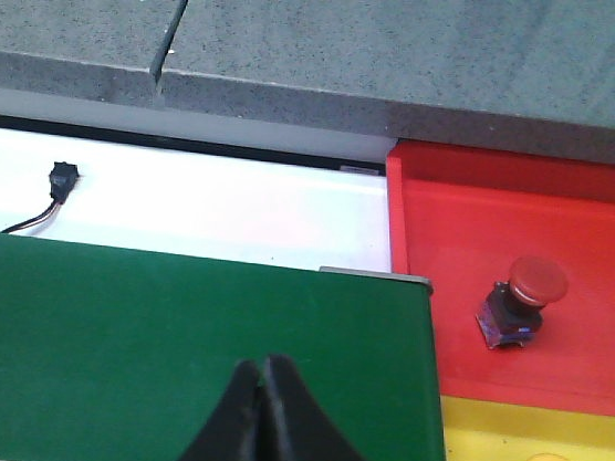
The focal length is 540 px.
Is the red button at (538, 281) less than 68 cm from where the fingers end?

yep

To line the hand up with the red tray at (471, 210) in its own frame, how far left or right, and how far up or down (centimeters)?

19.5 cm right, 7.2 cm down

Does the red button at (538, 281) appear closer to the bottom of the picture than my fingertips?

nope

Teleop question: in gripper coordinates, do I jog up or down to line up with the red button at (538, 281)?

down

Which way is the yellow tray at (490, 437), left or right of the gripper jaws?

right

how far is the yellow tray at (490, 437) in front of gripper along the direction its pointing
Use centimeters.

21.6 cm

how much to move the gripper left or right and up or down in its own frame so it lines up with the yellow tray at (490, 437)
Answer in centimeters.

15.7 cm right, 18.4 cm down

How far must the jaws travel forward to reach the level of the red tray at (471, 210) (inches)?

15.7 in

